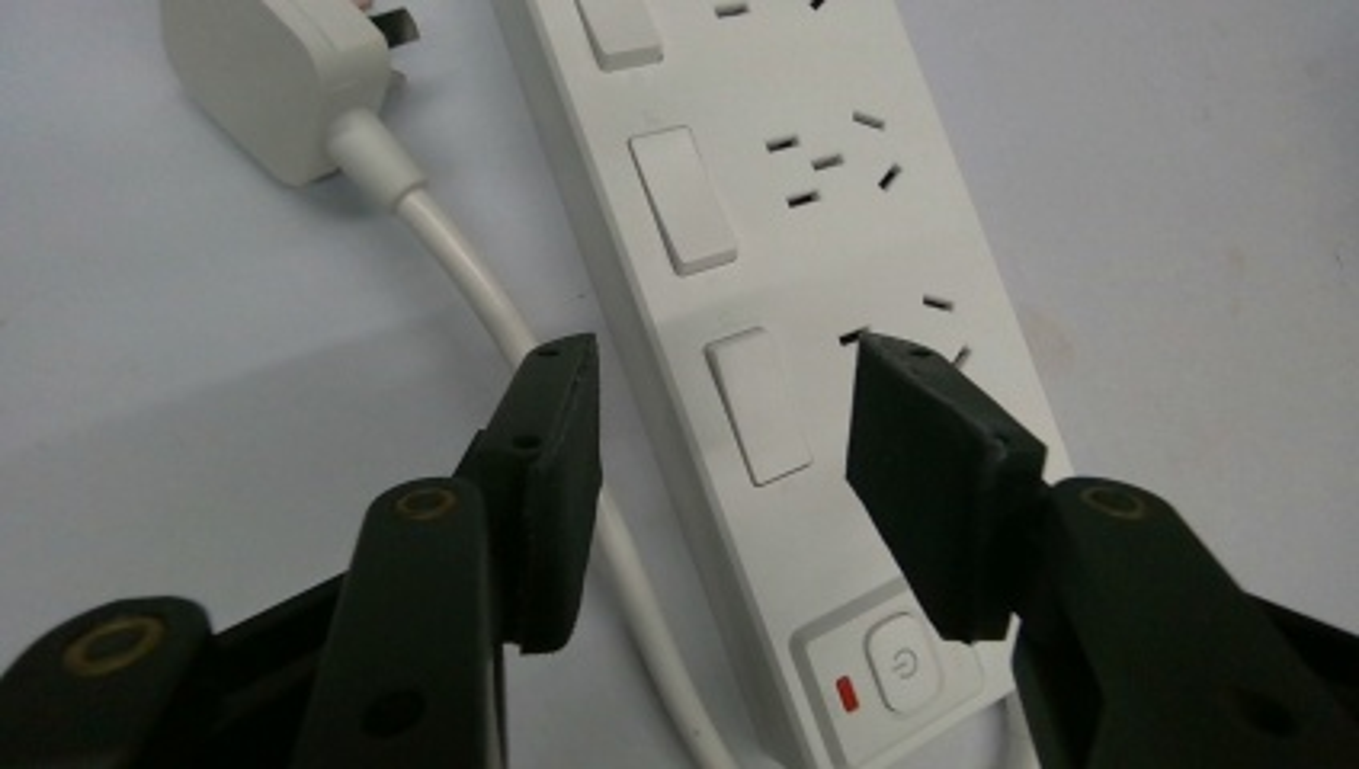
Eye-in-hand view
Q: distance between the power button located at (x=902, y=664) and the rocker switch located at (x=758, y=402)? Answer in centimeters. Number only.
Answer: 5.9
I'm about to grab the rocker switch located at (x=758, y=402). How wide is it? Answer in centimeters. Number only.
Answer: 1.3
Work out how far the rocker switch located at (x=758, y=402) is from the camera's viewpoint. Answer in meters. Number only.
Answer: 0.137
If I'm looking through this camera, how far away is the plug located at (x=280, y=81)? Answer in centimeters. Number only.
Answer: 11.8
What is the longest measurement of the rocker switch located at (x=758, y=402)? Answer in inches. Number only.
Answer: 1.2
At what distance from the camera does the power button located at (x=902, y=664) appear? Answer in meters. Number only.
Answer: 0.136
